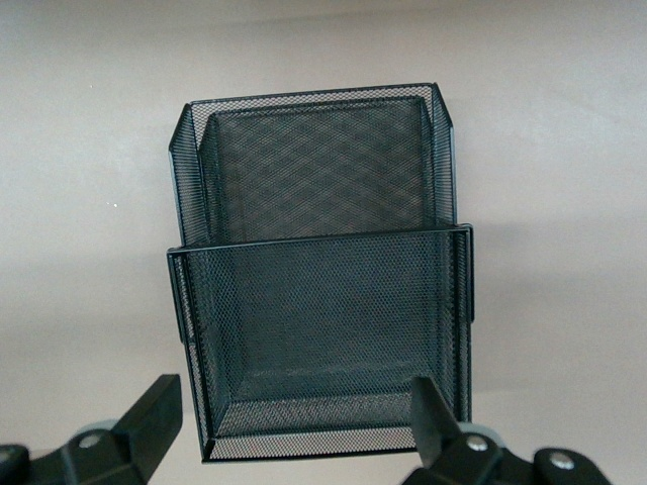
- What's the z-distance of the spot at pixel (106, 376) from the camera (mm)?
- 506 mm.
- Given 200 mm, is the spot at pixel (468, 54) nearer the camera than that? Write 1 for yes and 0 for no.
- 0
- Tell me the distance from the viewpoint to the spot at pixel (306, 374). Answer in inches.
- 19.3 in.
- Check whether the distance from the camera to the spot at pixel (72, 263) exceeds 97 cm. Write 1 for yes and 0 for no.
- 0
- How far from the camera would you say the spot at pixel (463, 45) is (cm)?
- 43.3 cm.
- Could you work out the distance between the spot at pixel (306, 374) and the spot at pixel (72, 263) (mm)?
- 323 mm.
